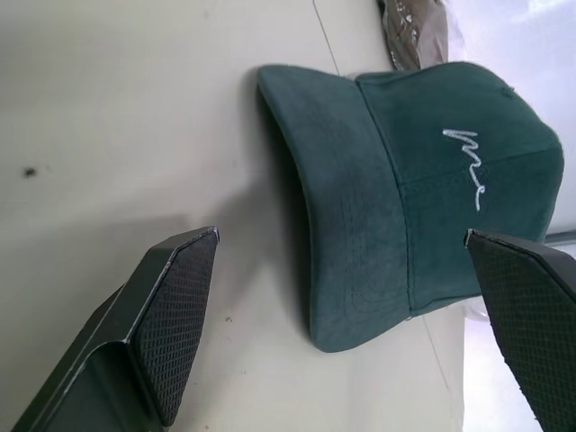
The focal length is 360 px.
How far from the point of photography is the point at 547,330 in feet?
0.223

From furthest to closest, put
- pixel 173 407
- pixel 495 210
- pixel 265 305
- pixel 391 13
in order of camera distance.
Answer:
pixel 391 13, pixel 495 210, pixel 265 305, pixel 173 407

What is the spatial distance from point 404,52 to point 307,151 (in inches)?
12.30

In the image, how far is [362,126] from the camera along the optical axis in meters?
0.197

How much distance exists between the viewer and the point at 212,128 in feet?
0.465

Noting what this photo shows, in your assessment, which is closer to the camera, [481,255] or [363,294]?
[481,255]

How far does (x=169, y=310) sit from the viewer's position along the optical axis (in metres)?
0.068

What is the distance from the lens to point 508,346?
0.267 feet

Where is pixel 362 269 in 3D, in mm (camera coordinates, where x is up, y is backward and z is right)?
(-26, -172, 38)

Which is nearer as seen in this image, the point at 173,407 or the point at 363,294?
the point at 173,407

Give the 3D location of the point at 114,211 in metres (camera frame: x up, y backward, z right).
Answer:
(0.001, -0.096, -0.046)

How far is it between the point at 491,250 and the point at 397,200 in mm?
104

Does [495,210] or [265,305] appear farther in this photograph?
[495,210]

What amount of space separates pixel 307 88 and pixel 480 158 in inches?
4.17

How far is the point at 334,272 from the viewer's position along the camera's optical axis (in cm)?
15.8

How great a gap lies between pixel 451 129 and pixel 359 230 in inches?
3.63

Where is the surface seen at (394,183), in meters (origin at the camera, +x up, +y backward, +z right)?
(0.018, -0.192, 0.060)

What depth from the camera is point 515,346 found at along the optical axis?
3.08 inches

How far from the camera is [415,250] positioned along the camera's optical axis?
199 millimetres

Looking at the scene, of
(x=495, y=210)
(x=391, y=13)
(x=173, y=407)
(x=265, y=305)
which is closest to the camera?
(x=173, y=407)

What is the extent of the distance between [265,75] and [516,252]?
0.128 metres

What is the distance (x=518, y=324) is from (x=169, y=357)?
0.074 meters

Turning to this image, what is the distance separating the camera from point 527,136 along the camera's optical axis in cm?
20.4
